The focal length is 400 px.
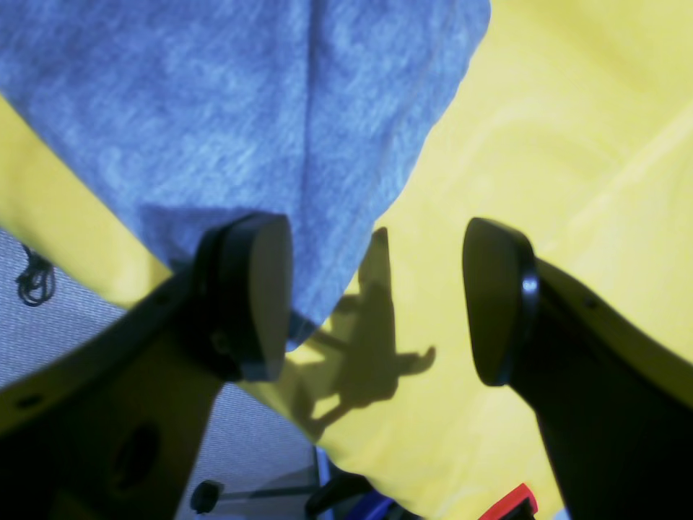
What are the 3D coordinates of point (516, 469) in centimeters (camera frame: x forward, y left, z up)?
(27.1, -12.0, -14.8)

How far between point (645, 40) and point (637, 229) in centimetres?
10.7

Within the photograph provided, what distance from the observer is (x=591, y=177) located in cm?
20.8

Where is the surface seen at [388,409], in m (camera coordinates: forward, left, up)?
(0.213, -0.023, -0.081)

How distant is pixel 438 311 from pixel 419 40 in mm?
124

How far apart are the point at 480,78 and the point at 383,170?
0.07m

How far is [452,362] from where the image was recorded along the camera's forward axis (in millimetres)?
217

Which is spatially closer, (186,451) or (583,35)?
(186,451)

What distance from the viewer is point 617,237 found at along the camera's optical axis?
0.755 feet

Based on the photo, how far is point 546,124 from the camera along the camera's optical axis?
189 mm

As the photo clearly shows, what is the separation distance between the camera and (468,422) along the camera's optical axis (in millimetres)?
237

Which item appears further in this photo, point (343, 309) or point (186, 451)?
point (343, 309)

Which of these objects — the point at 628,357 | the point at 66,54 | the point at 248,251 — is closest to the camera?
the point at 628,357

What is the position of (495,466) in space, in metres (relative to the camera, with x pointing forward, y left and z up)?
(0.261, -0.101, -0.140)

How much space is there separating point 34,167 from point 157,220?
0.128 feet

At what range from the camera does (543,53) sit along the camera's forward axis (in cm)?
17.7

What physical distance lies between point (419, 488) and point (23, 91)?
26.5 centimetres

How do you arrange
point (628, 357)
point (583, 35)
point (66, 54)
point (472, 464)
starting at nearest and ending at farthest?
1. point (628, 357)
2. point (66, 54)
3. point (583, 35)
4. point (472, 464)

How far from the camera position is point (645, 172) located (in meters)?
0.22

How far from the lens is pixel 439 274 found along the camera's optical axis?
0.19m

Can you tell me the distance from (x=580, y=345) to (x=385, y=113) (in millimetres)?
107

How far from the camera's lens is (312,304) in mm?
154

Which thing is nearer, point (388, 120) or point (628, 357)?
point (628, 357)
